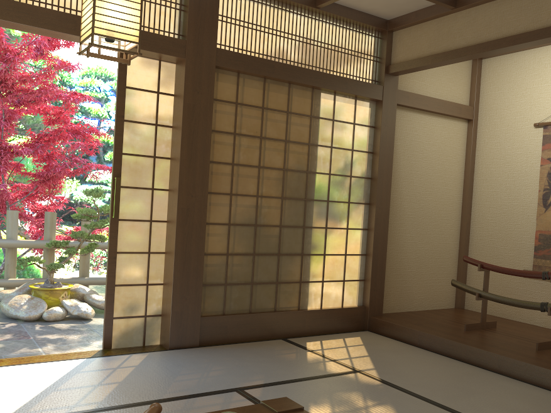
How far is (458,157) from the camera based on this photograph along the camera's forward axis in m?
6.11

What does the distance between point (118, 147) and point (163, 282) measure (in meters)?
1.11

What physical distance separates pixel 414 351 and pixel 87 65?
798cm

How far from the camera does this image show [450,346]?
4.57 metres

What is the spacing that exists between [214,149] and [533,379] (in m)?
2.95

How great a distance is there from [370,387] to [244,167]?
80.3 inches

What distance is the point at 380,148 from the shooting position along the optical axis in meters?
5.37

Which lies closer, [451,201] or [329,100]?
[329,100]

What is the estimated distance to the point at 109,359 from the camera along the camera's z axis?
12.8 ft

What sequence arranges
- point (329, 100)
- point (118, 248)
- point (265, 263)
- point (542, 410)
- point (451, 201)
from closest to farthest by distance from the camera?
point (542, 410)
point (118, 248)
point (265, 263)
point (329, 100)
point (451, 201)

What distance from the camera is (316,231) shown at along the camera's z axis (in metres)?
5.11

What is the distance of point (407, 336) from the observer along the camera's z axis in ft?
16.3

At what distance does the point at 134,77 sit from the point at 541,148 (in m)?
3.93

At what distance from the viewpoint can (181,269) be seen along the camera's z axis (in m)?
4.29

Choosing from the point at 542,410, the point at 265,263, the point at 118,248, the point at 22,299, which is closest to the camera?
the point at 542,410

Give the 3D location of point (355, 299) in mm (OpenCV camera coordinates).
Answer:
(776, 908, 5396)

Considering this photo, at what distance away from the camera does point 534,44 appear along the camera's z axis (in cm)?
418

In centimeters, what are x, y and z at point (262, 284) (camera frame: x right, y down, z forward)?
(-11, 68, 481)

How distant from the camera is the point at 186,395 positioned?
129 inches

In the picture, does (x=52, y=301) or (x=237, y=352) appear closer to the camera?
(x=237, y=352)

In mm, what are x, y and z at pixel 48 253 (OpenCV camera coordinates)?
(-2599, 537, 6393)

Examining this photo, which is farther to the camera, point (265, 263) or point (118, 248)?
point (265, 263)

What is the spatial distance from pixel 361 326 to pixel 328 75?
2401 mm
